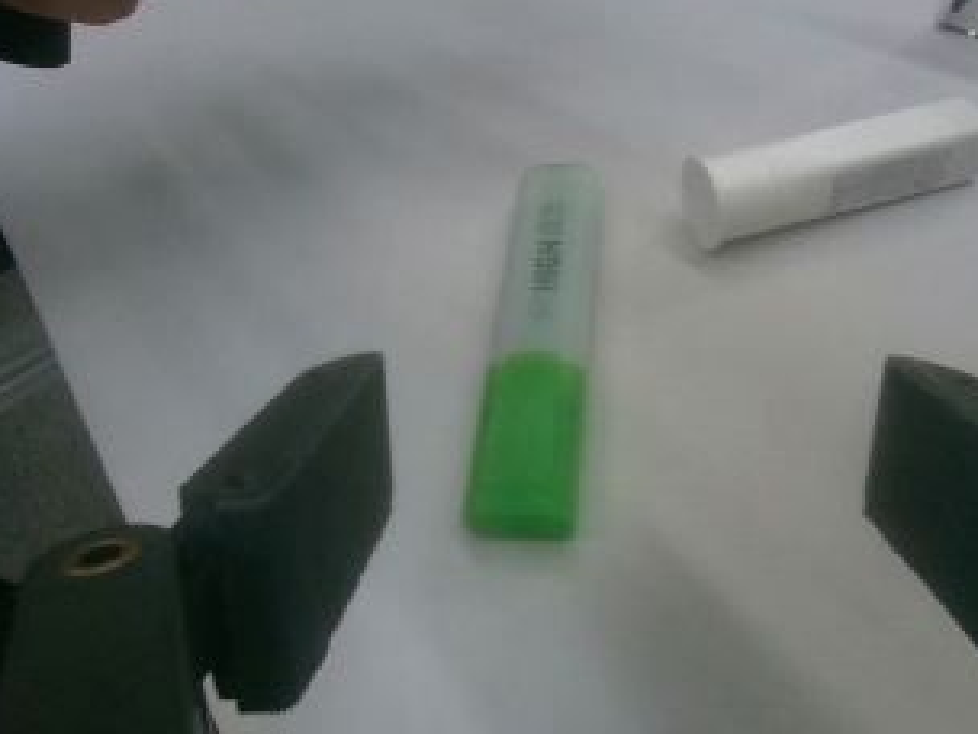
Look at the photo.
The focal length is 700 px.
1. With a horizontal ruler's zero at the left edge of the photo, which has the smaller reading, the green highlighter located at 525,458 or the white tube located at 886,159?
the green highlighter
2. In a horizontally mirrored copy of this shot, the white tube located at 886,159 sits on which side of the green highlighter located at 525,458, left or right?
left
